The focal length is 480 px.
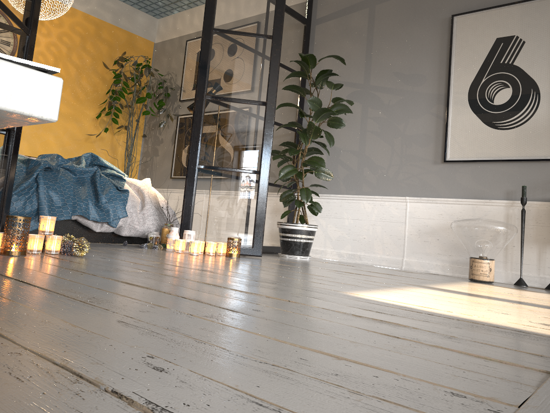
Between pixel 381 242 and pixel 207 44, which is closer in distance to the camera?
pixel 207 44

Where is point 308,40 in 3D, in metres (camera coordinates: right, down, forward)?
(0.34, -1.69, 4.82)

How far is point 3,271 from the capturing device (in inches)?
69.7

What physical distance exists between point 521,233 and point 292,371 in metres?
2.99

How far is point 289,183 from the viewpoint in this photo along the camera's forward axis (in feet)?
14.0

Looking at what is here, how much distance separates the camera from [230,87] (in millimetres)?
3757

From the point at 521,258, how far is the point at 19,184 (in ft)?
11.1

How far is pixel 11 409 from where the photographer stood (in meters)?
0.61

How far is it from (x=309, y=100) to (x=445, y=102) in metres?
1.14

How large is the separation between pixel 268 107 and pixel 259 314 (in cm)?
261

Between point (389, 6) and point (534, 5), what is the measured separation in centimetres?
123

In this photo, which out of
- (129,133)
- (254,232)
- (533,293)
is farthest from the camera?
(129,133)

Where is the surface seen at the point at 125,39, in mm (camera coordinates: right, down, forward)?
(-1967, -2185, 6171)

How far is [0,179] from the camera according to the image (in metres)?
2.56

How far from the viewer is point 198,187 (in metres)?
3.71

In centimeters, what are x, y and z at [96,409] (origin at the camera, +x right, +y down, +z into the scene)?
(-23, 26, 63)

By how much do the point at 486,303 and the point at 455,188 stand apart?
1.77 metres

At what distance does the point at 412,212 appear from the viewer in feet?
13.1

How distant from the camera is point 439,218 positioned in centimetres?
385

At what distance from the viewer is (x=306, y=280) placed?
2.43m

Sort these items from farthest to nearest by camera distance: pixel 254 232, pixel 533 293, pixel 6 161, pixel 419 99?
1. pixel 419 99
2. pixel 254 232
3. pixel 533 293
4. pixel 6 161

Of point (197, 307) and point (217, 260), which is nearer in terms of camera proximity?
point (197, 307)

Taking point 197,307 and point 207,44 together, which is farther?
point 207,44
